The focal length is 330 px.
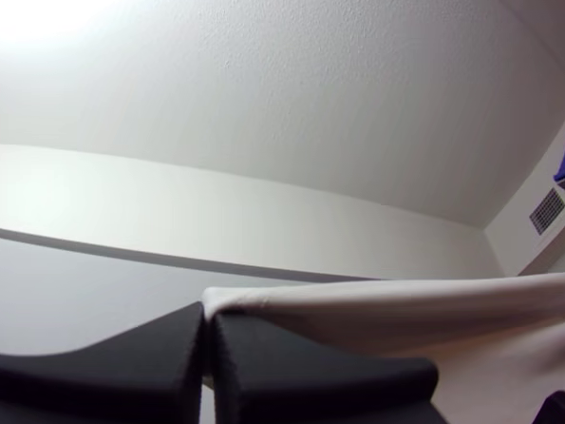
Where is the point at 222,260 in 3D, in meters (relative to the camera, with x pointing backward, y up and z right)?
(-0.892, -0.136, -0.164)

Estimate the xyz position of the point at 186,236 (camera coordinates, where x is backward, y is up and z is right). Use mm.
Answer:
(-902, -69, -272)

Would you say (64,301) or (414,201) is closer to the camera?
(64,301)

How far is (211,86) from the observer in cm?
88.0

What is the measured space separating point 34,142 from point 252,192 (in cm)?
79.0

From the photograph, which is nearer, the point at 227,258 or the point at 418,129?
the point at 227,258

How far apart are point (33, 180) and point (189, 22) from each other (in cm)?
70.5

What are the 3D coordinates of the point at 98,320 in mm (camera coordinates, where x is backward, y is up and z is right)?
(-672, -268, -437)

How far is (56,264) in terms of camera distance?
0.716 metres

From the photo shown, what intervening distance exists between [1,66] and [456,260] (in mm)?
1811

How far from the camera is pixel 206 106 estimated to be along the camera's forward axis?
922mm

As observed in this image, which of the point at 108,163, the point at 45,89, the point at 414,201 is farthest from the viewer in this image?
the point at 414,201

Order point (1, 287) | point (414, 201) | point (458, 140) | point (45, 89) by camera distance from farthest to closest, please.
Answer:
point (414, 201) > point (458, 140) > point (45, 89) > point (1, 287)

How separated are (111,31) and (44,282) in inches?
28.26

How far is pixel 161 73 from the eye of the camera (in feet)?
2.725

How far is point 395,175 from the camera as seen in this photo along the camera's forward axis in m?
1.174

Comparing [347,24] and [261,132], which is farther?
[261,132]

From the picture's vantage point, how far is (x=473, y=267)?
1246 millimetres

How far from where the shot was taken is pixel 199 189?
1021 millimetres

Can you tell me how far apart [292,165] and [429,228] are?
655mm

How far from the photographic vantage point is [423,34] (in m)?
0.835

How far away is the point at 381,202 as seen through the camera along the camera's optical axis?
1250 mm

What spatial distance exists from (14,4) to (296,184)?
1.109 m
